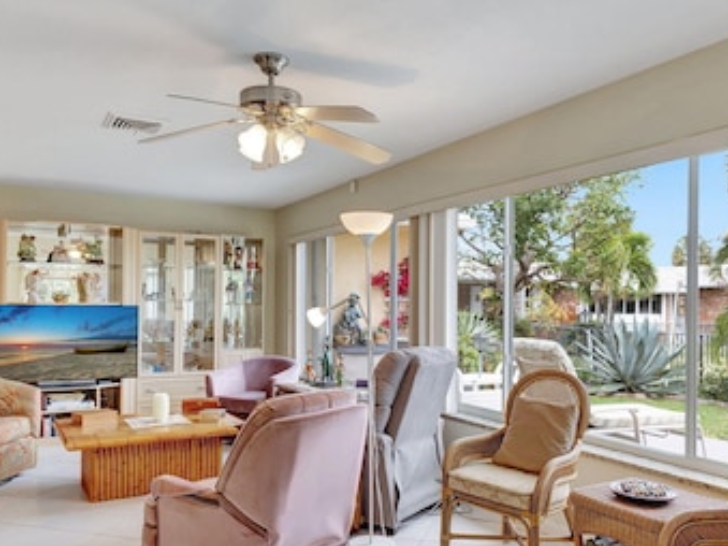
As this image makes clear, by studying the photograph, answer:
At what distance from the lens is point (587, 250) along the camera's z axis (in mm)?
3947

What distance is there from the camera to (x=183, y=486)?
2.86 meters

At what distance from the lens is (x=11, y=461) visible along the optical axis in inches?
189

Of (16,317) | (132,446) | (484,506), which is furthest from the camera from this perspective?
(16,317)

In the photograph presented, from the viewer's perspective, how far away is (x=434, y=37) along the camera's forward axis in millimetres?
2880

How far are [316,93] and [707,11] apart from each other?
1933mm

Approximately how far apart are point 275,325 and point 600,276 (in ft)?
15.6

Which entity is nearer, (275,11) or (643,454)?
(275,11)

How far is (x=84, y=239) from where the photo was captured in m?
6.97

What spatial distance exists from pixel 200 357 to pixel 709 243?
564 centimetres

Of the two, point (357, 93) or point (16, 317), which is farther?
point (16, 317)

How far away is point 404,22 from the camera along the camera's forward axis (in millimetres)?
2729

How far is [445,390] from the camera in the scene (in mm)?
4205

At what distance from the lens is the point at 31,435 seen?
5063 millimetres

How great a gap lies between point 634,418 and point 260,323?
201 inches

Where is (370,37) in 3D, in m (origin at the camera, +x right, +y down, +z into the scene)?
(0.03, -1.02, 2.88)

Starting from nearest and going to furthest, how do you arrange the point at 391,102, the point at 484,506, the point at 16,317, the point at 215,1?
the point at 215,1 → the point at 484,506 → the point at 391,102 → the point at 16,317

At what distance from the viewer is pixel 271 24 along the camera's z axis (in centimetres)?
276

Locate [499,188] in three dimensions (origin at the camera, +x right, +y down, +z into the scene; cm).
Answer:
(88, -55, 426)

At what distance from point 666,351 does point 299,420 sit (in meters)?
2.05

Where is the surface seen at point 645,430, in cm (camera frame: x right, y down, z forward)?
(152, 85, 349)

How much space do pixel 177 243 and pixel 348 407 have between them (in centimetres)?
502

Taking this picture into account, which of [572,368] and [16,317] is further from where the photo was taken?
[16,317]
